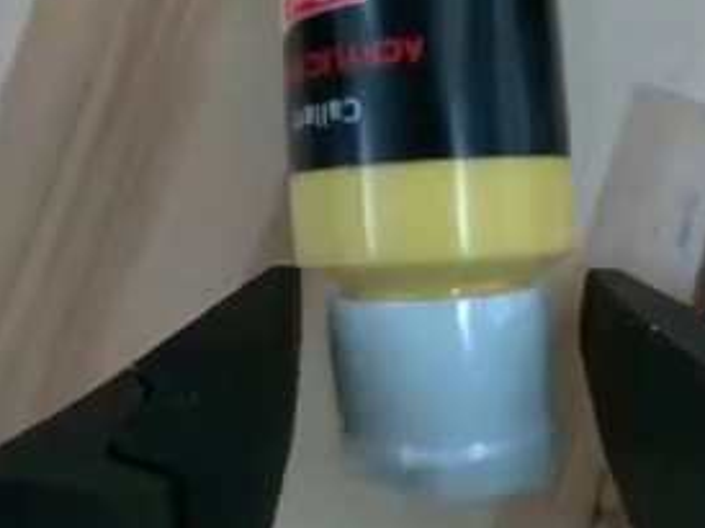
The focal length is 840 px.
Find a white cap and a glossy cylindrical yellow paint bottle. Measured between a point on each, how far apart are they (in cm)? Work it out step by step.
White cap: at (443, 359), depth ≈ 9.3 cm
Glossy cylindrical yellow paint bottle: at (430, 166), depth ≈ 8.9 cm
Gap across the image ≈ 2.2 cm
Depth gap = 9.3 - 8.9 = 0.4 cm
Distance = √(gap across the image² + depth gap²) = √(2.2² + 0.4²) = 2.2 cm
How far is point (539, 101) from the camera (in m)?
0.09
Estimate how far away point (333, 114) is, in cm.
9.4
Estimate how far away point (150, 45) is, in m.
0.12
